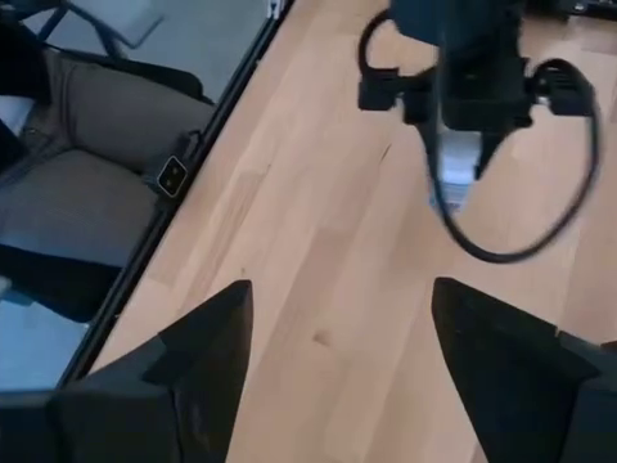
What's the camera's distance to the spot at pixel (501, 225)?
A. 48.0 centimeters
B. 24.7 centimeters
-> A. 48.0 centimeters
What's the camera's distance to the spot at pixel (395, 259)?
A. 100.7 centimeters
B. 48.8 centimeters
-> B. 48.8 centimeters
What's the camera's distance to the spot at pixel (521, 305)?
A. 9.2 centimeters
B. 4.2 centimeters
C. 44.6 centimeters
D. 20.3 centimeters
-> C. 44.6 centimeters
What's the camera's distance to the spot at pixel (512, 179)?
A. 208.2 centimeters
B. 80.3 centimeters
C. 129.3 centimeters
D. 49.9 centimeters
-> D. 49.9 centimeters
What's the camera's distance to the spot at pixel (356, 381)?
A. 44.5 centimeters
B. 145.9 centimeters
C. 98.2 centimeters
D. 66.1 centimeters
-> A. 44.5 centimeters
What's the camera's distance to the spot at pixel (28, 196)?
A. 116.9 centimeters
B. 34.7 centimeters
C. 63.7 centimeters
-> C. 63.7 centimeters
